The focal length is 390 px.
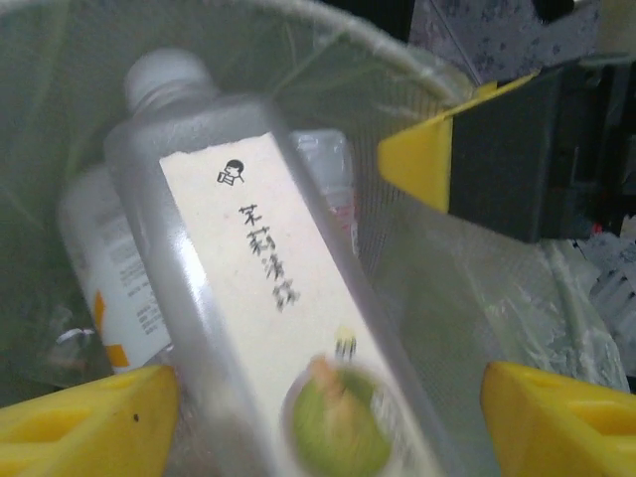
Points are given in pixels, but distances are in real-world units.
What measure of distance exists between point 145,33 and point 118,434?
0.126 meters

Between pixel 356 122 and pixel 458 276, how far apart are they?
0.295 feet

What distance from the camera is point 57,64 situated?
129 mm

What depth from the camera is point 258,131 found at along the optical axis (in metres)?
0.120

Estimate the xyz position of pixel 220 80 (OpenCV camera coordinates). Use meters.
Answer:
(-0.042, -0.065, 0.159)

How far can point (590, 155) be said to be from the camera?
0.134 metres

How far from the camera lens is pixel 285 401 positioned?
9.6 centimetres

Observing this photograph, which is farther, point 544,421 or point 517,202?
point 517,202

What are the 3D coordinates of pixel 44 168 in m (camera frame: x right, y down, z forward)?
(-0.115, -0.029, 0.160)

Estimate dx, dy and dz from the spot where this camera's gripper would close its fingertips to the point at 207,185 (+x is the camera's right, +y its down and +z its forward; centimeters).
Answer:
(-3.4, -5.0, 1.8)

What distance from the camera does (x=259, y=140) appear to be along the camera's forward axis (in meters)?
0.119

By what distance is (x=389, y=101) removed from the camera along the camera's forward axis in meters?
0.173

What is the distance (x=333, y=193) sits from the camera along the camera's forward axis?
173 mm

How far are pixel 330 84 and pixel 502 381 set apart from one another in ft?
0.444

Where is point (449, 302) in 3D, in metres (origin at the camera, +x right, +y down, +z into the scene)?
(0.065, 0.032, 0.199)

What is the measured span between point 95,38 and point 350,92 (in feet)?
0.323

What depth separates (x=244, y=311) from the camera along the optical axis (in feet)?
0.334

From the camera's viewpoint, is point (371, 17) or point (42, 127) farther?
point (371, 17)

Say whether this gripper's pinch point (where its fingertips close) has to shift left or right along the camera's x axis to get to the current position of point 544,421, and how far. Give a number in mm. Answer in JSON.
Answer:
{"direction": "right", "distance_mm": 37}

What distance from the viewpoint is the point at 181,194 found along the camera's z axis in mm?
109

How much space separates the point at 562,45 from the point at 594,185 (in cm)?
58.3

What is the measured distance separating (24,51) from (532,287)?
209mm

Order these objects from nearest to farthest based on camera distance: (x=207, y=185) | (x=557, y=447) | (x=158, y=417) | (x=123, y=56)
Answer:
1. (x=557, y=447)
2. (x=158, y=417)
3. (x=207, y=185)
4. (x=123, y=56)

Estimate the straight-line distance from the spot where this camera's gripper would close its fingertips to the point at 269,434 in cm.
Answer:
1.9

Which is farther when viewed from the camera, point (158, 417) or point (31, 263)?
point (31, 263)

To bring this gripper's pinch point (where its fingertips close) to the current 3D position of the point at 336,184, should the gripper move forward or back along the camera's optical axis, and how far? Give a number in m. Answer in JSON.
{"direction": "forward", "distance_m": 0.083}

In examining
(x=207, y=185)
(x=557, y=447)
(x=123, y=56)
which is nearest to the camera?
(x=557, y=447)
